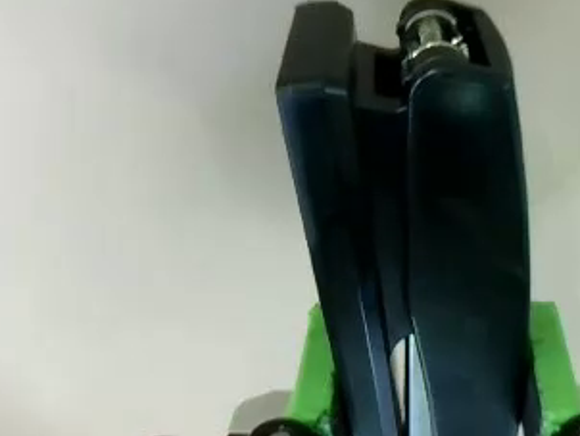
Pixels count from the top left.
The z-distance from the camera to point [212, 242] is 220 mm.
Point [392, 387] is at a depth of 122 mm.
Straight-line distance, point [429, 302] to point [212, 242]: 118 mm.
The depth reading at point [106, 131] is 197 mm.
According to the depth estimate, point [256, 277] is 228 mm from the camera.
